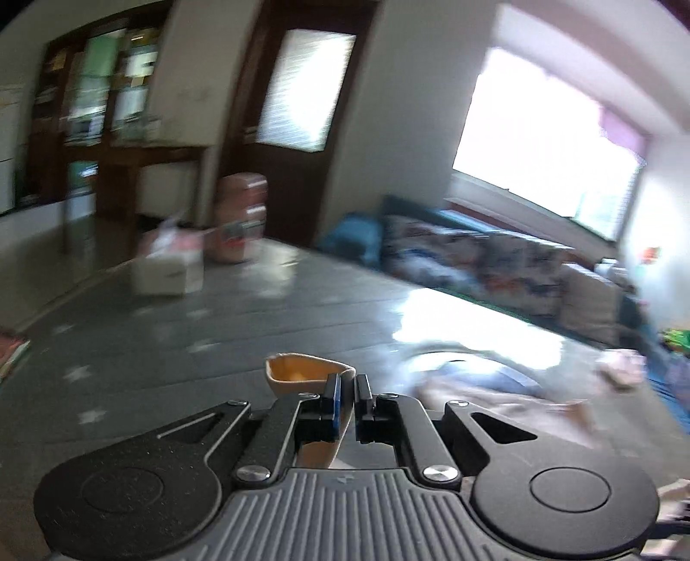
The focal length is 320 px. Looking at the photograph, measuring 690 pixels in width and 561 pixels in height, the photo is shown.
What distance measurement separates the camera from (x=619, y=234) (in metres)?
2.394

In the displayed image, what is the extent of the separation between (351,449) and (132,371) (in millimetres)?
223

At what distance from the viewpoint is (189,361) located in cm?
30.1

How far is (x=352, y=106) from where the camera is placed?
1783 mm

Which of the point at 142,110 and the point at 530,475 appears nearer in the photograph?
the point at 530,475

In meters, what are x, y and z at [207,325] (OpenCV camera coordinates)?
(-0.169, 0.026, 0.365)

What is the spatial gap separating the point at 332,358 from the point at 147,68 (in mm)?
3021

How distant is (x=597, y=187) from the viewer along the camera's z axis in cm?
230.4

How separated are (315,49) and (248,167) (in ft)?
3.503

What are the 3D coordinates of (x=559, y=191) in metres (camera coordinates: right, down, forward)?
(2.014, -1.059, 2.415)

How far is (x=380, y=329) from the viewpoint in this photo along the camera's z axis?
468mm

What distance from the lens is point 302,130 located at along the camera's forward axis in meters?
2.151

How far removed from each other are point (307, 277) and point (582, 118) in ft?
10.667

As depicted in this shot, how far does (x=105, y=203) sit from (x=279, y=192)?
1.731m

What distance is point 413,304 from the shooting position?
1.902 feet

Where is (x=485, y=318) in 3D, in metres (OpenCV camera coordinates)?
(0.285, 0.030, 0.615)

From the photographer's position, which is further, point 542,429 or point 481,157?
point 481,157

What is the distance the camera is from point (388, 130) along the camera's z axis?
72.01 inches

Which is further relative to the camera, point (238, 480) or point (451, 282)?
point (451, 282)

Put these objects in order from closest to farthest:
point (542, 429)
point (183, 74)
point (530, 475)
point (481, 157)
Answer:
1. point (530, 475)
2. point (542, 429)
3. point (183, 74)
4. point (481, 157)

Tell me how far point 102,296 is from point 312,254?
0.431 m

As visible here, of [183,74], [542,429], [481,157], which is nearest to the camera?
[542,429]

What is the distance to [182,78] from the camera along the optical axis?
1744mm
